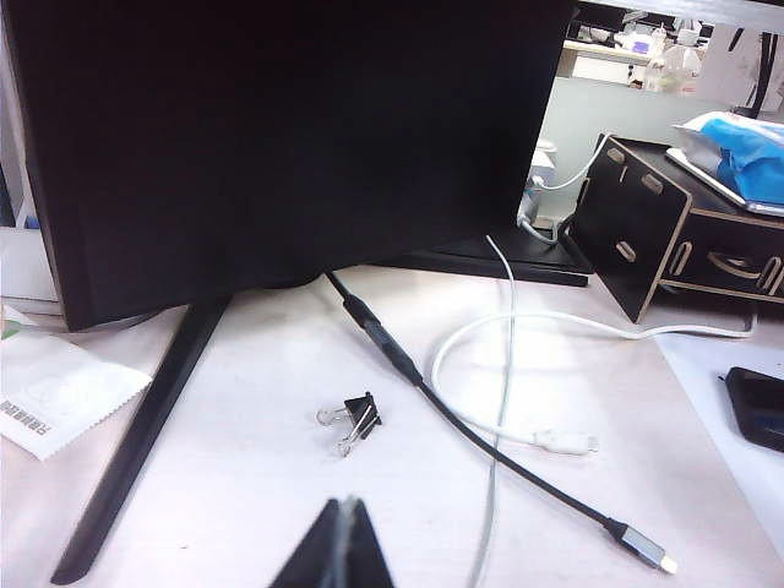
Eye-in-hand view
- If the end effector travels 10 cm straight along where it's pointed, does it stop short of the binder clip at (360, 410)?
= yes
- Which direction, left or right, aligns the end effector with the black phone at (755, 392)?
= right
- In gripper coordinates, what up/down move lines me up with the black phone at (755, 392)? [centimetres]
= down 18.1
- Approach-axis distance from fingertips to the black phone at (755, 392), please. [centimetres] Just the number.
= 26.1
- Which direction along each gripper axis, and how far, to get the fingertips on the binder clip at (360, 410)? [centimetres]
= left 1.6 / down 13.2 / forward 18.0
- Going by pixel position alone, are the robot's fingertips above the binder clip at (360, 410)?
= no
